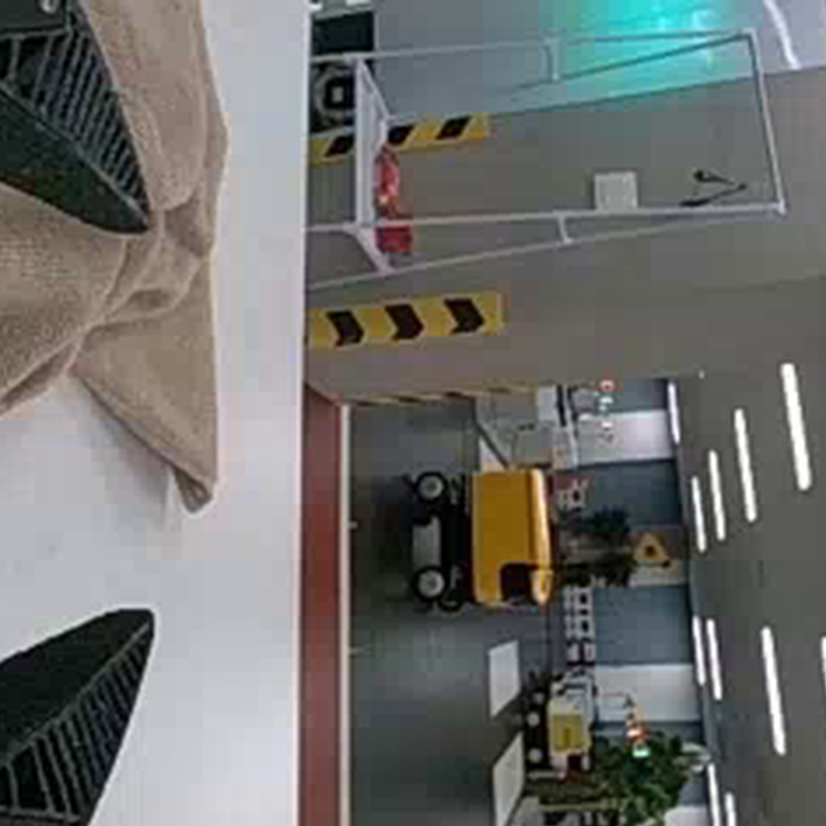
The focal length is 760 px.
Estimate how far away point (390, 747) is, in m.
3.553
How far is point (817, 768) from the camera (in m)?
6.450
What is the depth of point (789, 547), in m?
6.889
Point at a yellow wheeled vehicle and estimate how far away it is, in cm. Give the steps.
Pixel: (484, 540)
Opposite edges: (484, 474), (484, 603)
Size in pixels = 603 - 474 = 129 px
True size ≈ 70.9 cm
Depth = focal length × true size / size in pixels = 760 × 70.9 / 129 = 417.7 cm
